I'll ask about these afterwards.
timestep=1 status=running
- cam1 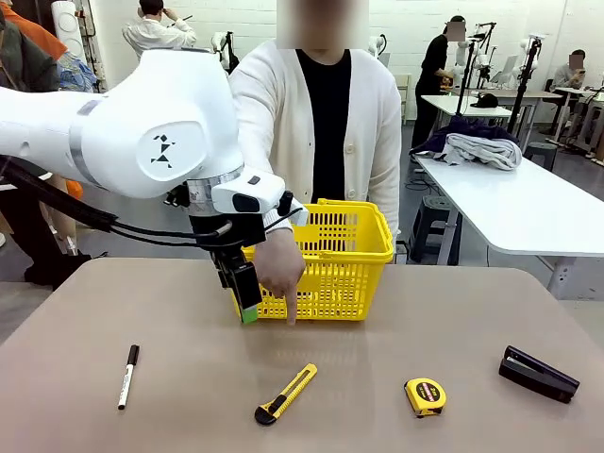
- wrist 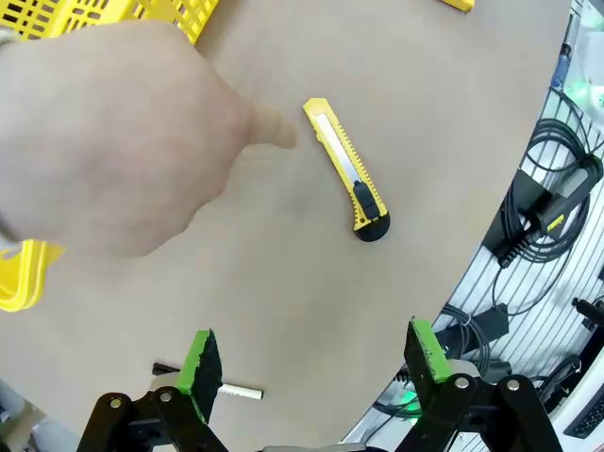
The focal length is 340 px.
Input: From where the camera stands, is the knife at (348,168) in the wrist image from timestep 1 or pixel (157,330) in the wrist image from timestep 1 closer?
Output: The knife at (348,168) in the wrist image from timestep 1.
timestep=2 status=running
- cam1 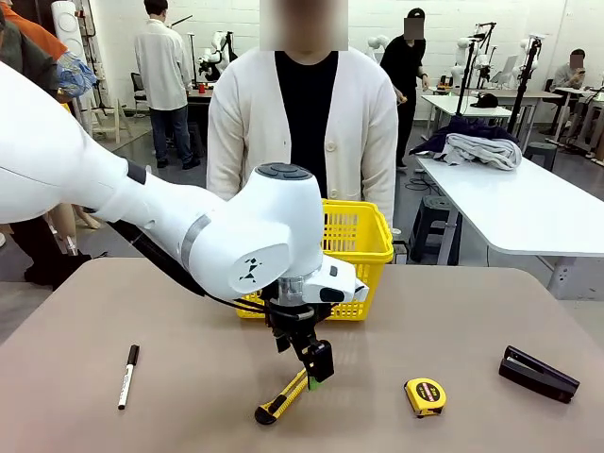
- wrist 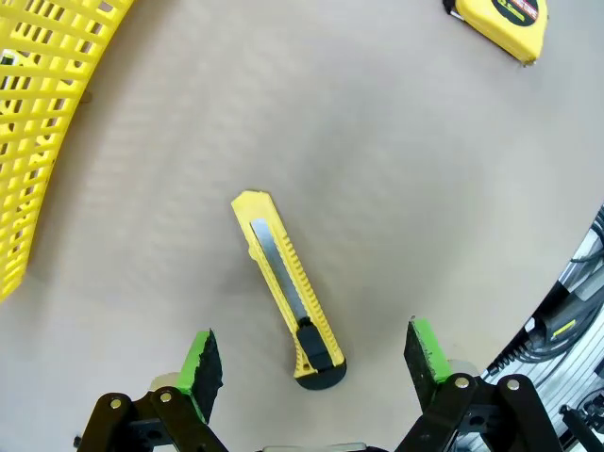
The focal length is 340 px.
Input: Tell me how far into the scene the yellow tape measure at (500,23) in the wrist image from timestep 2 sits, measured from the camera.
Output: Approx. 14.5 centimeters.
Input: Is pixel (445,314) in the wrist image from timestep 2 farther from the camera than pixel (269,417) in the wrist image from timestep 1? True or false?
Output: False.
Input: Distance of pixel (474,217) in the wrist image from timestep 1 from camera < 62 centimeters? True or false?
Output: True.
